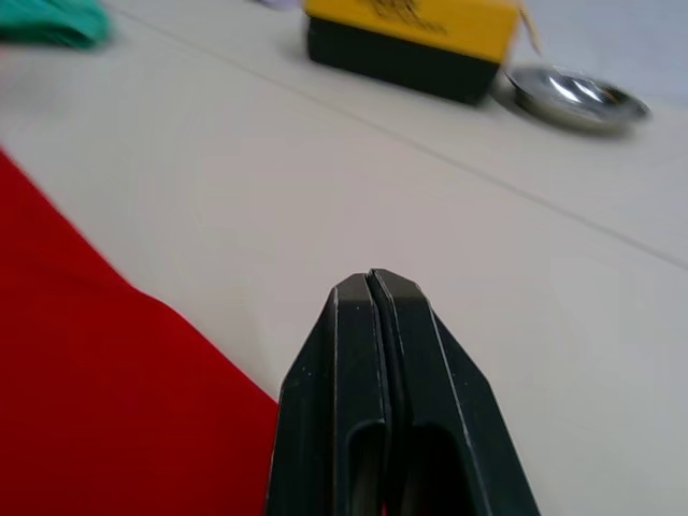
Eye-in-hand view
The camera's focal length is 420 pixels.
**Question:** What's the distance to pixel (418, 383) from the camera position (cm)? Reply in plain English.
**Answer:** Close to 6.0 cm.

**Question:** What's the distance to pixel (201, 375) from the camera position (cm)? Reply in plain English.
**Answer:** Close to 15.0 cm.

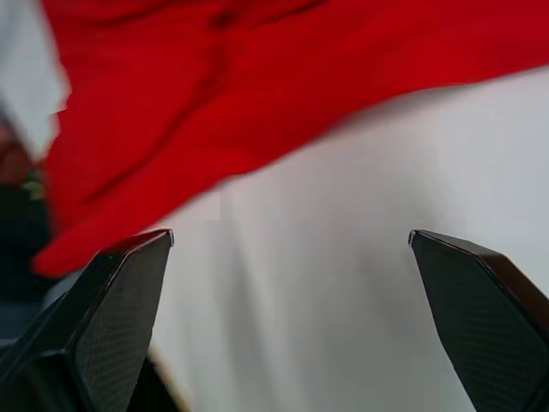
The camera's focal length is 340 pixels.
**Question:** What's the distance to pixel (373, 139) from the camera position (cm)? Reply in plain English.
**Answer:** Close to 14.3 cm.

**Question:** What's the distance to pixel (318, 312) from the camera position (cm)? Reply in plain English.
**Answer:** Close to 14.4 cm.

